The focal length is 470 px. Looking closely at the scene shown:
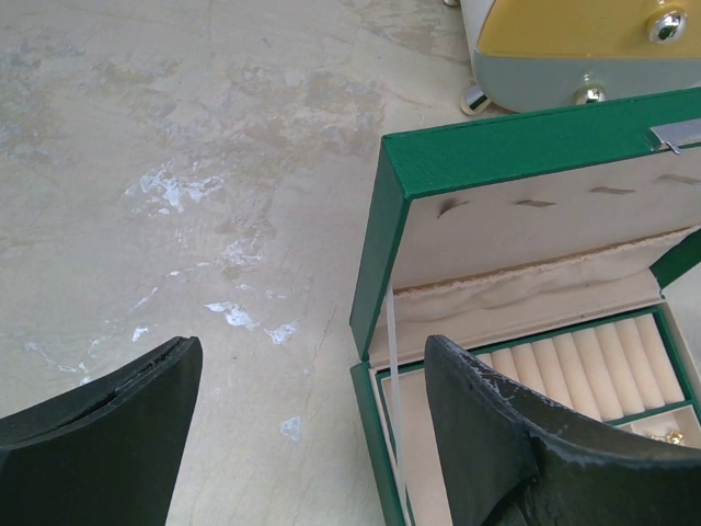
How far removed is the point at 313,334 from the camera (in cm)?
36.1

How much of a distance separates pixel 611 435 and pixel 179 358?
0.099 metres

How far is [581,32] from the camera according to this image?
0.320 metres

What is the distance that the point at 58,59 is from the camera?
399 mm

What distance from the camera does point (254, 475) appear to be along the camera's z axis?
32.8 cm

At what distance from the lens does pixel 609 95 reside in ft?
1.284

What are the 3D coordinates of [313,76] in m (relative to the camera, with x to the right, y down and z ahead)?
(-0.034, -0.169, 0.426)

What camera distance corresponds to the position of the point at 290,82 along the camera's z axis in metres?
0.422

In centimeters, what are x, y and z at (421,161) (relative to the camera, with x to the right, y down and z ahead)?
(2.4, -3.5, 16.5)

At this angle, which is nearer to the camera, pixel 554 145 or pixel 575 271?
pixel 554 145

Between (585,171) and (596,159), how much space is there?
42 millimetres

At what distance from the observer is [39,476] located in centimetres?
6.5

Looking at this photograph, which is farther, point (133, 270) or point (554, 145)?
point (133, 270)

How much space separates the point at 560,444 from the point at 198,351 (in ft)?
0.363

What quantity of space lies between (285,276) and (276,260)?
0.050 feet

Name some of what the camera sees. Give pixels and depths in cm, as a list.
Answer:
- box lid (521,208): 22.4 cm

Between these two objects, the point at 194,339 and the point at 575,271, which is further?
the point at 575,271

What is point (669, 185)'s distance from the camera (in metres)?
0.243
